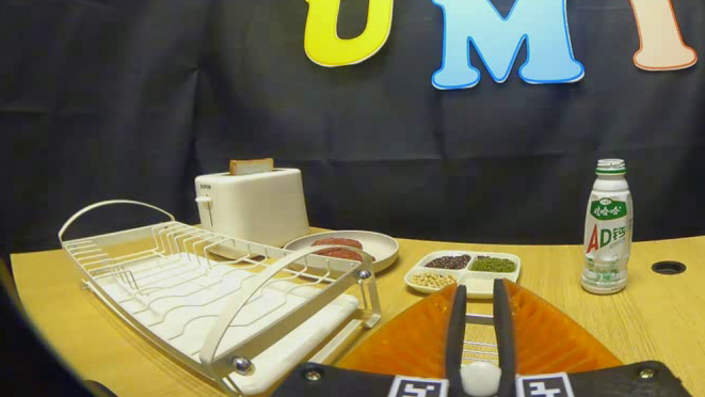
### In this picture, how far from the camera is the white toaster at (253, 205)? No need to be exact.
63 centimetres.

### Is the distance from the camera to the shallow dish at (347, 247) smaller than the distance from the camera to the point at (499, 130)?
Yes.

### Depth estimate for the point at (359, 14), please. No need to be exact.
80 centimetres.

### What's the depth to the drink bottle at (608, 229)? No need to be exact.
33 centimetres.

